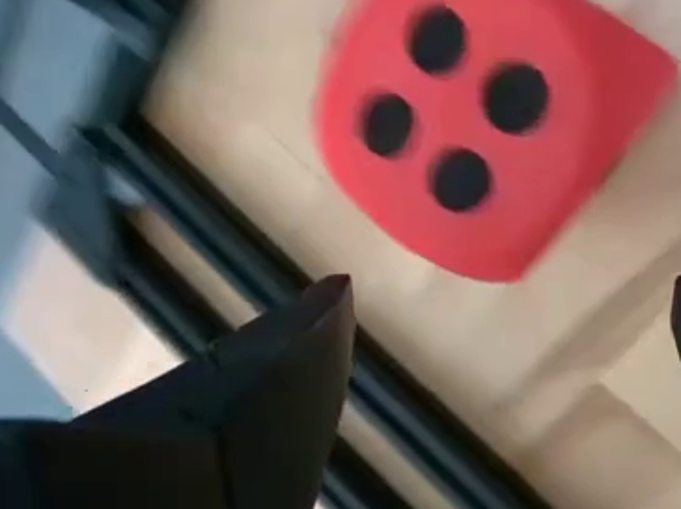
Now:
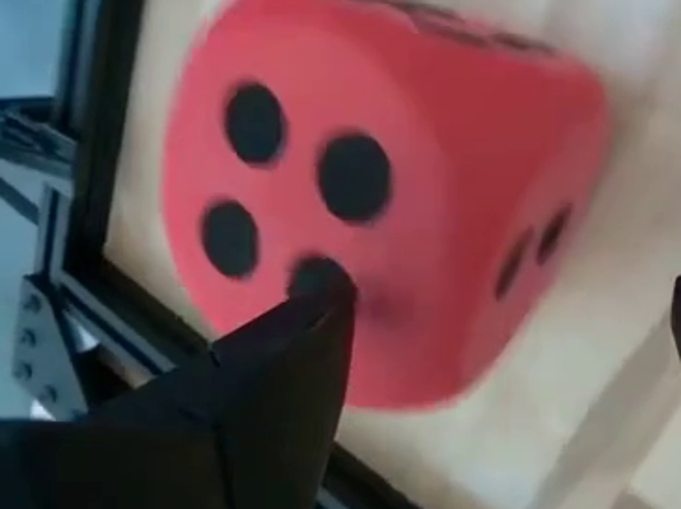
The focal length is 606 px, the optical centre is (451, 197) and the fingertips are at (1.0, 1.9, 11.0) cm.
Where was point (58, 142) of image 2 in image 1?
[142, 6]
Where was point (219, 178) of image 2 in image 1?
[389, 75]
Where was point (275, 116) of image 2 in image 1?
[459, 38]
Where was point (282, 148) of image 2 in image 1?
[459, 64]
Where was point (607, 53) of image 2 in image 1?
[672, 38]
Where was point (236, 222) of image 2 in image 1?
[397, 113]
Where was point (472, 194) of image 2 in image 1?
[604, 131]
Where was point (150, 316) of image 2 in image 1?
[195, 182]
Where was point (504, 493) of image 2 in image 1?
[499, 372]
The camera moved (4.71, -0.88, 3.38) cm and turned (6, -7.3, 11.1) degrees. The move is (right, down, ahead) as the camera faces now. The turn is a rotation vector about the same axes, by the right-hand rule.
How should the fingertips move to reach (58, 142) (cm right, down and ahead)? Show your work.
Match in image 1: (142, 6)
Lens distortion: small
With the camera's turn undone = (142, 6) rotated by (-6, 7.3, -11.1) degrees = (217, 133)
Disparity in x = 217 - 58 = 159 px
Pixels from centre = 217 - 451 = -234 px
Depth = (focal length × move right - pixels from centre × move ahead) / disparity = (606 × 4.71 - (-234) × 3.38) / 159 = (2854.26 - (-790.92)) / 159 = 3645.18 / 159 = 22.9 cm
Right of the camera ≈ -15.0 cm
Down from the camera ≈ -2.1 cm
From the fingertips = (right, down, depth) - fingertips = (-15.0, -2.1, 22.9) - (1.0, 1.9, 11.0) = (-16.0, -4.0, 11.9) cm
Is that point where the fingertips would close? no
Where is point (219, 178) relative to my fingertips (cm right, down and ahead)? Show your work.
Match in image 1: (389, 75)
Lens distortion: small
With the camera's turn undone = (389, 75) rotated by (-6, 7.3, -11.1) degrees = (451, 147)
Disparity in x = 451 - 219 = 232 px
Pixels from centre = 451 - 451 = 0 px
Depth = (focal length × move right - pixels from centre × move ahead) / disparity = (606 × 4.71 - 0 × 3.38) / 232 = (2854.26 - 0) / 232 = 2854.26 / 232 = 12.3 cm
Right of the camera = (x - centre x) × depth / focal length = (219 - 451) × 12.3 / 606 = -4.7 cm
Down from the camera = (y - centre y) × depth / focal length = (178 - 197) × 12.3 / 606 = -0.4 cm
From the fingertips = (right, down, depth) - fingertips = (-4.7, -0.4, 12.3) - (1.0, 1.9, 11.0) = (-5.7, -2.3, 1.3) cm
Is that point where the fingertips would close? no
